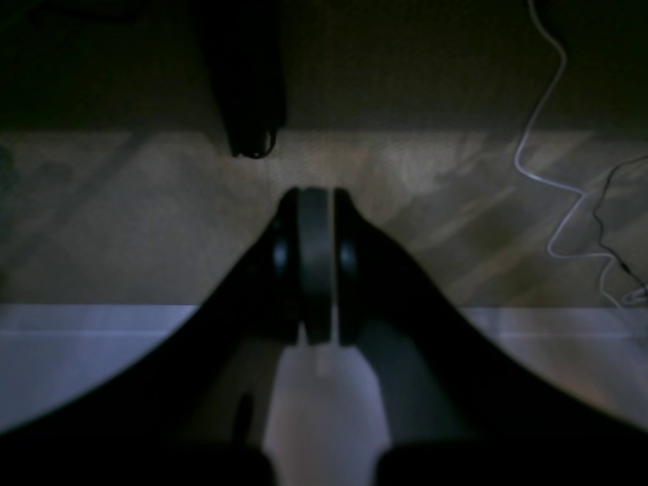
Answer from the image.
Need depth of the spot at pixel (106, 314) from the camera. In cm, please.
Roughly 110.4 centimeters from the viewpoint.
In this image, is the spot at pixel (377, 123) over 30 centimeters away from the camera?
Yes.
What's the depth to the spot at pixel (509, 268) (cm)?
I'd estimate 100.7 centimeters.
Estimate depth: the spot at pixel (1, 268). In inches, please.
It's 37.8 inches away.
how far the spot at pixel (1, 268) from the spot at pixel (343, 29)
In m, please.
~1.029 meters
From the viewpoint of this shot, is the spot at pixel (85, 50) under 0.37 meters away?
No.
